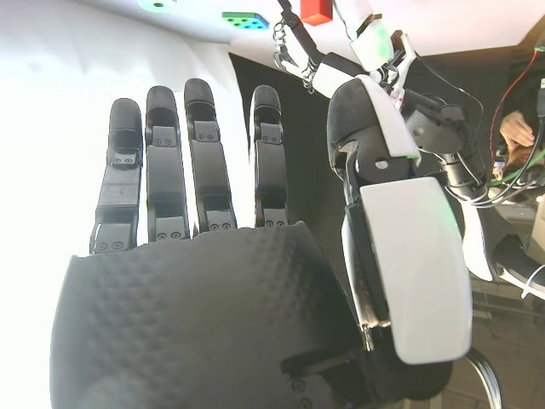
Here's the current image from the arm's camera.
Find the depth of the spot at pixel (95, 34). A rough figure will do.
0.40 meters
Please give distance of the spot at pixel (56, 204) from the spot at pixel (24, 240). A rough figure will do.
0.06 meters
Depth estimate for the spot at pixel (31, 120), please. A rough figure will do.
0.34 meters
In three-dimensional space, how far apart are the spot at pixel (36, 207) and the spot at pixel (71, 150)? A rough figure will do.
0.09 meters
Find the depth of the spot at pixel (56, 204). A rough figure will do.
0.37 meters
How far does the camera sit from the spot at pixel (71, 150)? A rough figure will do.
0.37 meters
